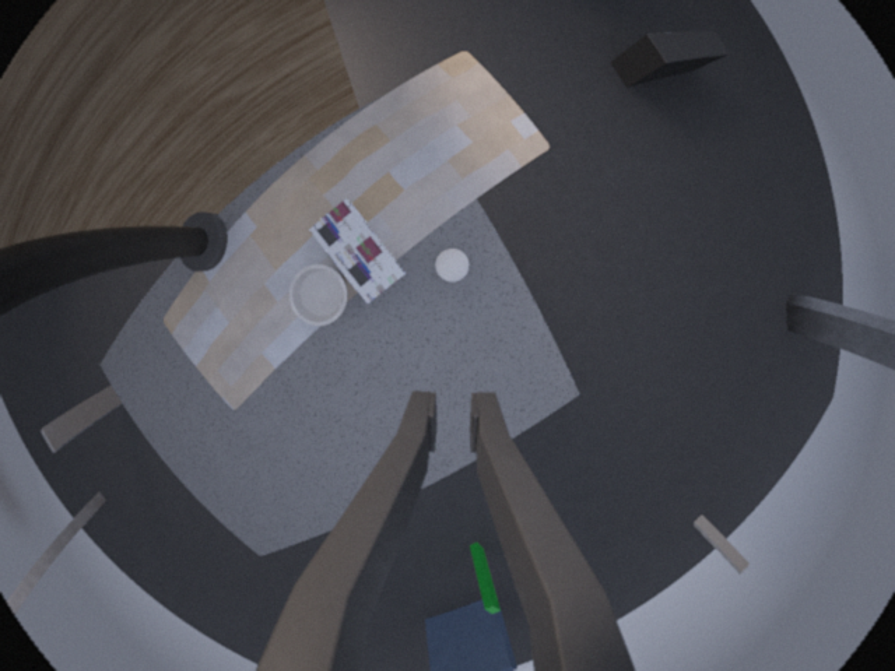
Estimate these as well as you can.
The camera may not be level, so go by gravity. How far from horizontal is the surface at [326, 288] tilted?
approximately 0°
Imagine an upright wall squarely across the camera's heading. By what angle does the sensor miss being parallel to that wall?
approximately 74°
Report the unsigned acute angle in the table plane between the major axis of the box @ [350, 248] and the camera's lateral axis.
approximately 53°
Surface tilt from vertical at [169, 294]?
approximately 89°
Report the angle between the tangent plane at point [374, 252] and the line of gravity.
approximately 89°
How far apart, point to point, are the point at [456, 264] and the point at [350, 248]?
approximately 5 in
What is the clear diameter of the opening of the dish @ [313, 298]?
approximately 3 in
